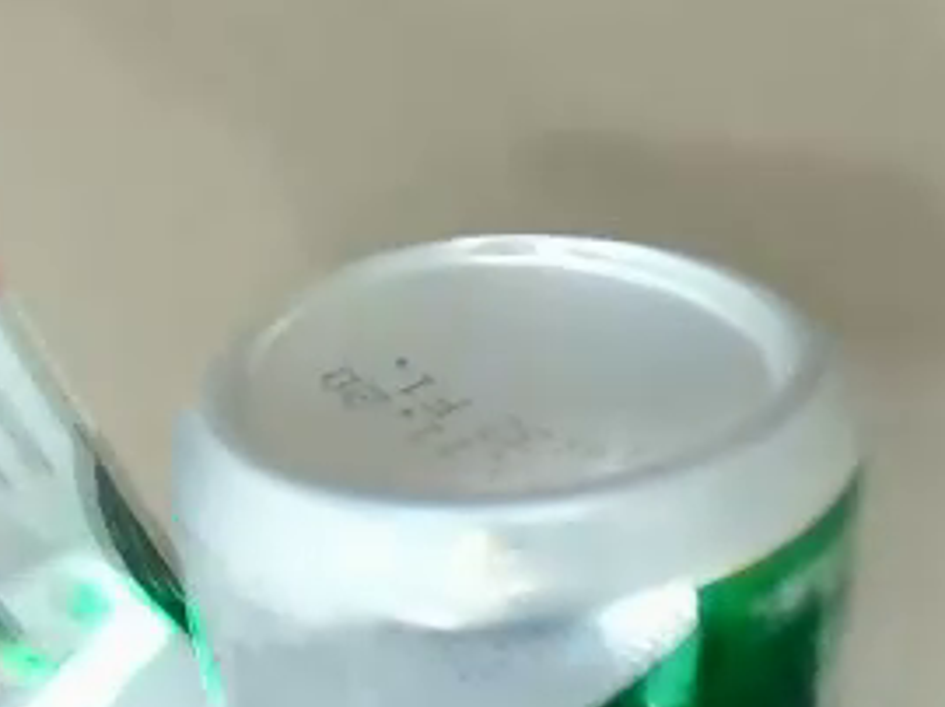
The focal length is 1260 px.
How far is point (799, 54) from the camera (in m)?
0.129
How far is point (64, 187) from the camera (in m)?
0.181
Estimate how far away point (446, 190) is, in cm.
15.6
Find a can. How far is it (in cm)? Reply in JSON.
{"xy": [516, 488], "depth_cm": 7.9}
